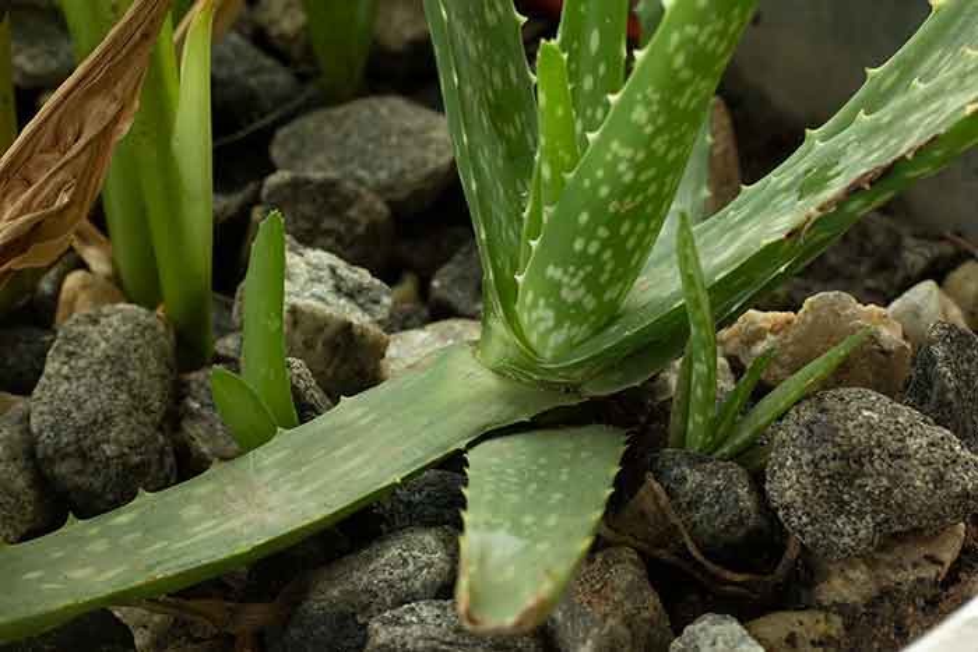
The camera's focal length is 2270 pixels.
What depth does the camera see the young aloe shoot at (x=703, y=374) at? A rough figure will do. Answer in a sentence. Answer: The camera is separated from the young aloe shoot at (x=703, y=374) by 545 mm.
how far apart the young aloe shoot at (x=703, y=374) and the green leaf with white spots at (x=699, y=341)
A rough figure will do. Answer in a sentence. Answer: The straight-line distance between the young aloe shoot at (x=703, y=374) and the green leaf with white spots at (x=699, y=341) is 13 mm.
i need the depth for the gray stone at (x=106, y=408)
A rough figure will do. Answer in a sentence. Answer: The gray stone at (x=106, y=408) appears at a camera distance of 614 mm.
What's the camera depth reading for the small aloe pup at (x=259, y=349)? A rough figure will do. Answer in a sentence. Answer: Relative to the camera, the small aloe pup at (x=259, y=349) sits at a depth of 575 mm.
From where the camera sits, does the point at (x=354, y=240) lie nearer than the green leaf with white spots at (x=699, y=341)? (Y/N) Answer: N
